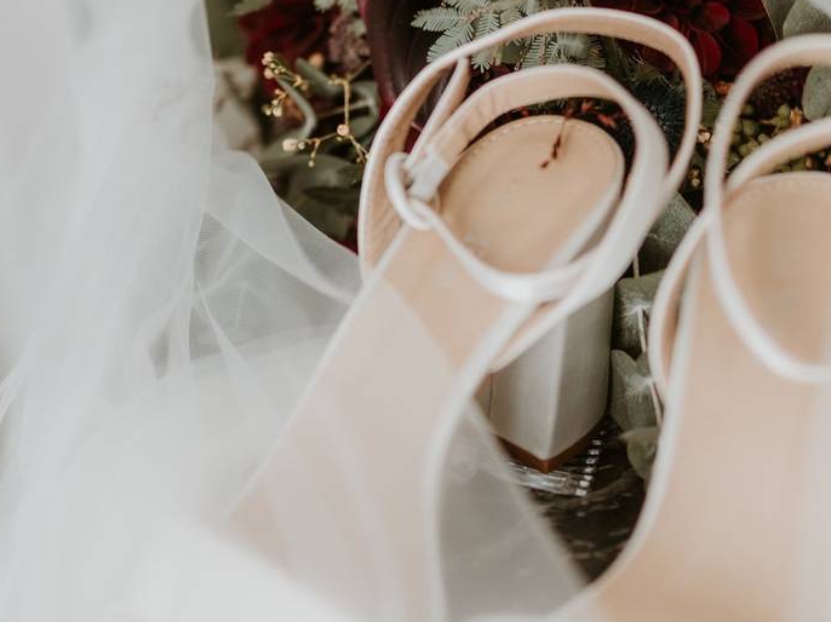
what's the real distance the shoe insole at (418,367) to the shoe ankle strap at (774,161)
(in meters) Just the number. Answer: 0.12
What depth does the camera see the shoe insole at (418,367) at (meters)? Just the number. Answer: 0.37
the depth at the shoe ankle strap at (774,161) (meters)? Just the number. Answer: 0.35
